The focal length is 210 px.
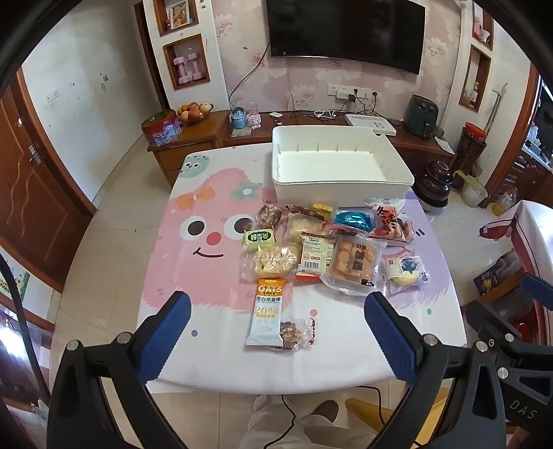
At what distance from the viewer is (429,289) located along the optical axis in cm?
33.2

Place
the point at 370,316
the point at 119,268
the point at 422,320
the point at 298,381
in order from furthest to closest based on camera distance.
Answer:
the point at 119,268
the point at 422,320
the point at 298,381
the point at 370,316

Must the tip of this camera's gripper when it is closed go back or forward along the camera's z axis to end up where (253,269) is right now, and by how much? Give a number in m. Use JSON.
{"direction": "forward", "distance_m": 0.236}

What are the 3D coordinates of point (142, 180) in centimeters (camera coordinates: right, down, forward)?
(-127.9, -52.4, 172.6)

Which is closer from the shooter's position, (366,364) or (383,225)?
(366,364)

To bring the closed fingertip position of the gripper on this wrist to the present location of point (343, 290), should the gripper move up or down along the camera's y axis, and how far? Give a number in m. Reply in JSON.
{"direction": "down", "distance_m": 0.058}

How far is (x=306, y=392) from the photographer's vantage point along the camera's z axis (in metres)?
0.266

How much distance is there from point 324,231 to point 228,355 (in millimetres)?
279

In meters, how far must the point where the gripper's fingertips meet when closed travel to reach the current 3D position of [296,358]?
0.235

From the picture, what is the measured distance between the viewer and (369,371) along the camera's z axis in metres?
0.267

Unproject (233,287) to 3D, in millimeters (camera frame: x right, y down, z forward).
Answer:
(-77, 98, 377)

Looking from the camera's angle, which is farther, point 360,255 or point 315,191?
point 315,191

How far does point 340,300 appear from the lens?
34.6 cm

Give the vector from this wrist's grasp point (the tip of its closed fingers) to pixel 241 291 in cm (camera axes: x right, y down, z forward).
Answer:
(-6.0, 6.8, 24.0)

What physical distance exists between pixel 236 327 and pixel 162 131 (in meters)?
1.196

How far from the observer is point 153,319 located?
79 millimetres

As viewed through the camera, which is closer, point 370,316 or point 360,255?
point 370,316

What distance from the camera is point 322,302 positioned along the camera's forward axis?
34.8 centimetres

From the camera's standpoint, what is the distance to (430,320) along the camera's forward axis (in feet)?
0.973

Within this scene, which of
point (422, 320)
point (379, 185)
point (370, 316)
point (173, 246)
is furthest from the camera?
point (173, 246)

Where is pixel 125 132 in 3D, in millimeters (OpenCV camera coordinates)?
(-1804, -1228, 1885)

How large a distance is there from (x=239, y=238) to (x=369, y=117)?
1424 mm

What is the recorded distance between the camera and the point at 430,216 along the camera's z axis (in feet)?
4.083

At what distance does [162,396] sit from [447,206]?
2.283 meters

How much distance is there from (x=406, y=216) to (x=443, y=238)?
1.099m

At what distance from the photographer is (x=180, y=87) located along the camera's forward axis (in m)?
1.139

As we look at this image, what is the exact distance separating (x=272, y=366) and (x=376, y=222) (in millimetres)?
330
